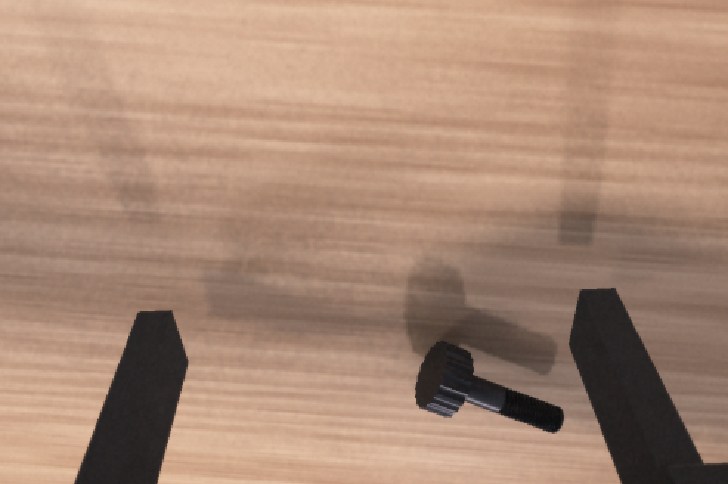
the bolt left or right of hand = Right
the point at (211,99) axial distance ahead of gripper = 0.02 m
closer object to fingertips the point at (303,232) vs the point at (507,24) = The point at (303,232)
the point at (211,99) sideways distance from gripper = 0.04 m left
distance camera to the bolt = 0.17 m
